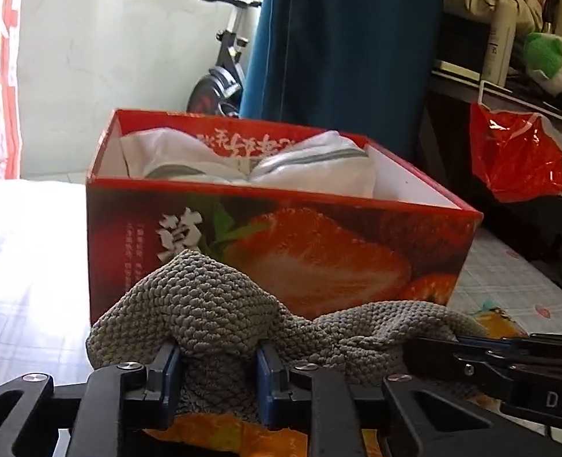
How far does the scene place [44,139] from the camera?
1.857 metres

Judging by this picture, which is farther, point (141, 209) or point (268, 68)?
point (268, 68)

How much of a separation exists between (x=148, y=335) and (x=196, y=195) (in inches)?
5.27

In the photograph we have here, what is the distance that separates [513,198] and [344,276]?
0.364m

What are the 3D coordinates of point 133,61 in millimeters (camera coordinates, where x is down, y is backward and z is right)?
(-848, -1960, -715)

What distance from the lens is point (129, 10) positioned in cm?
183.9

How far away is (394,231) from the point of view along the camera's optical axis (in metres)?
0.317

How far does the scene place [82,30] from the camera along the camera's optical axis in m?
1.751

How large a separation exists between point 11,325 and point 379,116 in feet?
1.941

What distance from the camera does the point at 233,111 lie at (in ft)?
5.434

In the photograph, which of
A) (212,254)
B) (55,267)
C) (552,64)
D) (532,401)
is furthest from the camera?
(552,64)

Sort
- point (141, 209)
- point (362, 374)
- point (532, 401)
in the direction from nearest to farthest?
1. point (532, 401)
2. point (362, 374)
3. point (141, 209)

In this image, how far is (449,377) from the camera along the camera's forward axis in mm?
185

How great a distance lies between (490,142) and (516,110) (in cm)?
12.5

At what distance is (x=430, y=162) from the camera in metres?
0.956

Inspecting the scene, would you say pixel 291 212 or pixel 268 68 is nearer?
pixel 291 212

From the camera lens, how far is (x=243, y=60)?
1.754 meters

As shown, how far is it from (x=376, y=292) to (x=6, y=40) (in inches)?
37.80

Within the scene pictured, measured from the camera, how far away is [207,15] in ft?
6.712

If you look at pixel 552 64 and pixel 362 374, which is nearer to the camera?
pixel 362 374

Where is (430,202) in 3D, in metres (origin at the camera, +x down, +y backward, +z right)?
(-0.025, -0.399, 0.145)

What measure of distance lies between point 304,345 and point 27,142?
211.6 cm

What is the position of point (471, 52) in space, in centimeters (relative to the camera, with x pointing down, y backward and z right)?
(-32.6, -70.4, 36.6)
